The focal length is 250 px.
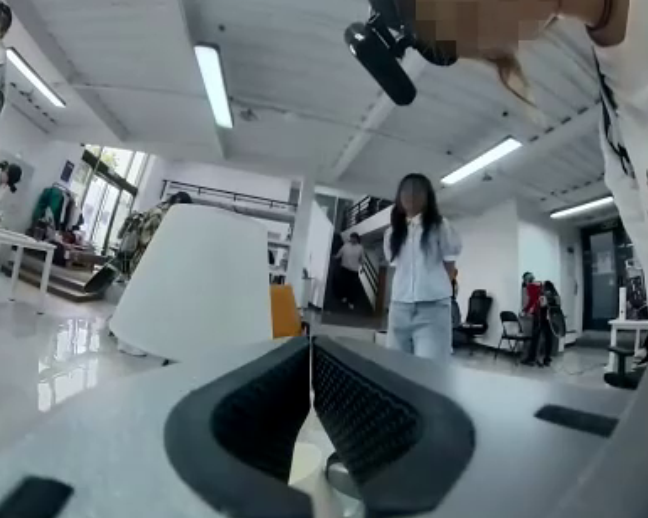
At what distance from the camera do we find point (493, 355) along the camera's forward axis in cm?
390.9

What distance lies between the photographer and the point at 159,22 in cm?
138.7

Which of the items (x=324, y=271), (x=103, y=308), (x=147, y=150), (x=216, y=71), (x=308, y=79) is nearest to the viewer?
(x=216, y=71)

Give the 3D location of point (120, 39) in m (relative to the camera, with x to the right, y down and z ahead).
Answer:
(-2.058, -2.127, 1.495)

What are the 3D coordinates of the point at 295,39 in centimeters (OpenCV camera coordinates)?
(-22.5, -187.2, 167.5)

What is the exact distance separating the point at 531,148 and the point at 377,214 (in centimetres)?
331.8

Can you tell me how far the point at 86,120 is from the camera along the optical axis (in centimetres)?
279.3

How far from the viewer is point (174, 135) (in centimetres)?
342.5

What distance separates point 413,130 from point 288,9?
2.038 metres

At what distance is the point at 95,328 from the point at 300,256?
287.5cm

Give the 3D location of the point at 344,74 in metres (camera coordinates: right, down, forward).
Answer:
(0.222, -1.777, 2.068)

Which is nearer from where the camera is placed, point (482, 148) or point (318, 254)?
point (482, 148)

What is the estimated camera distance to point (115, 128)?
3051 millimetres

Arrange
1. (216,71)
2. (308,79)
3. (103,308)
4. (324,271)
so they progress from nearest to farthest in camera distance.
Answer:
(216,71) < (308,79) < (103,308) < (324,271)

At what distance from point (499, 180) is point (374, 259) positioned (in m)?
3.055

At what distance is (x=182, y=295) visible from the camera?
0.260 m

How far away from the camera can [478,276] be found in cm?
480.0

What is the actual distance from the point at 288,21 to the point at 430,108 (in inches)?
68.47

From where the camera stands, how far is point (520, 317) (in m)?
3.874

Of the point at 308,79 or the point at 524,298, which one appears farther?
the point at 524,298

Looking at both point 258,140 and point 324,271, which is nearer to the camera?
point 258,140

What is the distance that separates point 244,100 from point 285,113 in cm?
57.4

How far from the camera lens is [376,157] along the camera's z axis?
3614 millimetres
